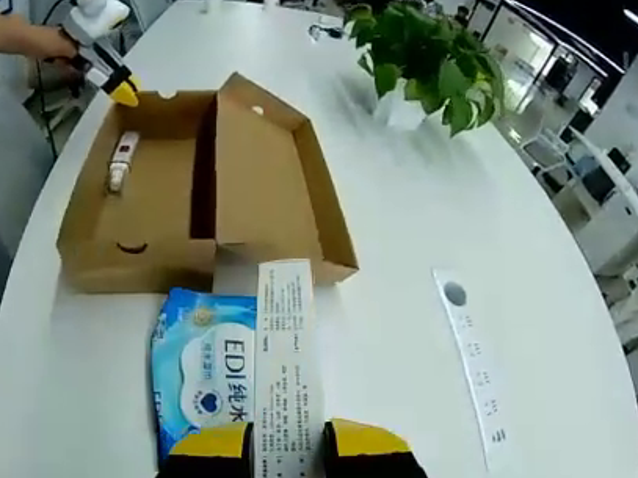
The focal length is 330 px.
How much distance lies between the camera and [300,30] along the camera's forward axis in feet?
3.625

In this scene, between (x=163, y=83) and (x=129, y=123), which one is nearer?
(x=129, y=123)

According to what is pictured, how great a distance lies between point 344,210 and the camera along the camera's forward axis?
0.482m

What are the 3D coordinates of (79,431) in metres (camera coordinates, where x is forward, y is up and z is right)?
(0.204, -0.172, -0.219)

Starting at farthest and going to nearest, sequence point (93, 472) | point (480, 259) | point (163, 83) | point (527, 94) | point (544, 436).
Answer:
1. point (527, 94)
2. point (163, 83)
3. point (480, 259)
4. point (544, 436)
5. point (93, 472)

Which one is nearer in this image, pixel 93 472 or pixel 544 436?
pixel 93 472

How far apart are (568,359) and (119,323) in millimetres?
688

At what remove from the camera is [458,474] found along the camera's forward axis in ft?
0.915

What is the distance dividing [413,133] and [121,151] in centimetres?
60.5

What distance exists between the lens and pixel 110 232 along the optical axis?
343 mm

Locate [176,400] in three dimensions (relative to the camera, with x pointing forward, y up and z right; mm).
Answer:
(221, -127, -112)

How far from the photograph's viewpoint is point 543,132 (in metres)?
2.237

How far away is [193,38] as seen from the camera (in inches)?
32.64

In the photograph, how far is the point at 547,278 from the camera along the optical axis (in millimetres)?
558

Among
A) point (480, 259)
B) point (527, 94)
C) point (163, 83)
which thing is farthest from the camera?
point (527, 94)

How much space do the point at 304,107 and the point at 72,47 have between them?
0.464 metres

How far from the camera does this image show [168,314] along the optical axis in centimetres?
26.3

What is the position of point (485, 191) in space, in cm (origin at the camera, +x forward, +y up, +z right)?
(66.8, 11.3, 37.0)

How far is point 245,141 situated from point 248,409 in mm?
321

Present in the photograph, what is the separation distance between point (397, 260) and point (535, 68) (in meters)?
6.417

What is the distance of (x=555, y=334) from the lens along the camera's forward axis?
46.7 centimetres

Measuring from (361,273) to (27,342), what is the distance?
16.03 inches

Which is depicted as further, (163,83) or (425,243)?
(163,83)
